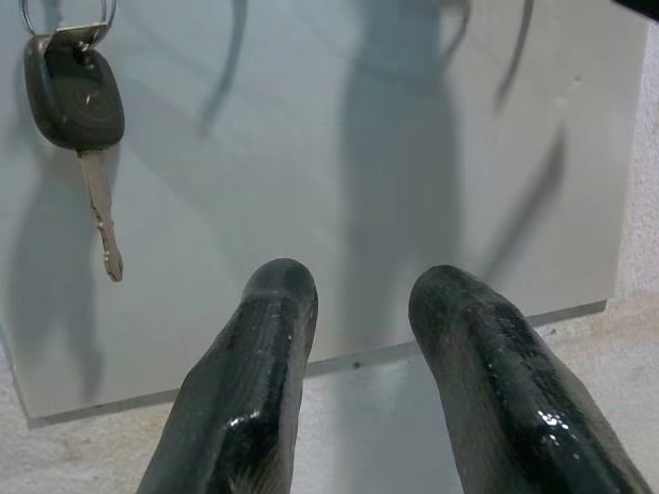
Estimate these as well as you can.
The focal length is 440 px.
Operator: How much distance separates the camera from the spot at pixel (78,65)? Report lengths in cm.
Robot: 13.9
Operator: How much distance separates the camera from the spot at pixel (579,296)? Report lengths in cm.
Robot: 24.1
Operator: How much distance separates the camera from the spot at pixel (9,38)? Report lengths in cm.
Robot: 14.0
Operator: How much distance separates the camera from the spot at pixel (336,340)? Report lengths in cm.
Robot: 20.3
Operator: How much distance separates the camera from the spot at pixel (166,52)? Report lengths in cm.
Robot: 15.3
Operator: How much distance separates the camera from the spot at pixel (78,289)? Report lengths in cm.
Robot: 16.5
